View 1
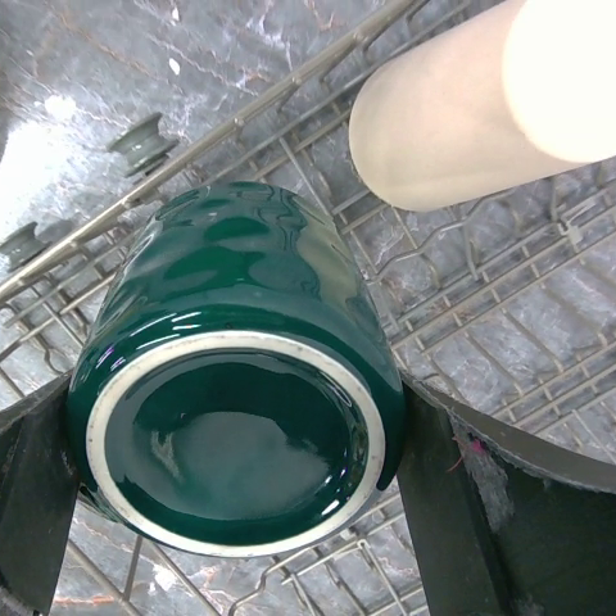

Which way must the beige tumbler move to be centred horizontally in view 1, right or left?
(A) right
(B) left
B
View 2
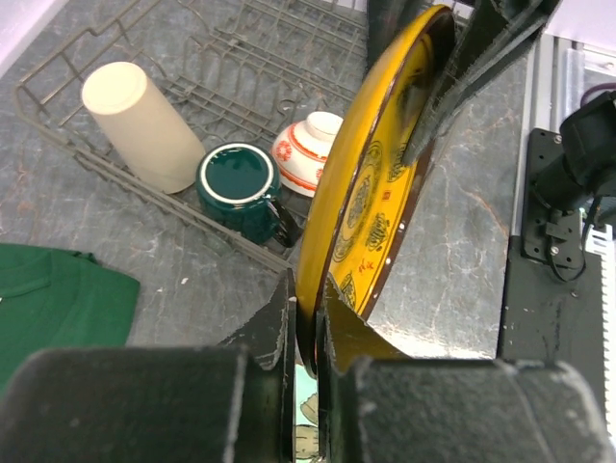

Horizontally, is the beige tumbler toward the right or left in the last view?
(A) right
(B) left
B
